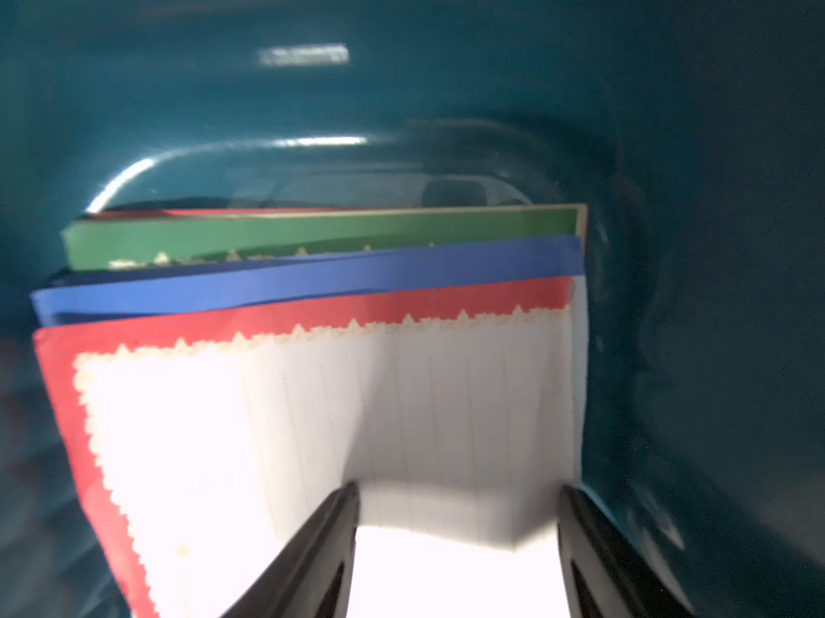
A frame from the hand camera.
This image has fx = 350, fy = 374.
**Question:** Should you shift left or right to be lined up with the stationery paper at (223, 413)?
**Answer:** left

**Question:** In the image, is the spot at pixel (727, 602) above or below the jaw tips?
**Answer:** below

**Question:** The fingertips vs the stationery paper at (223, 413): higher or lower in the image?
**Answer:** lower

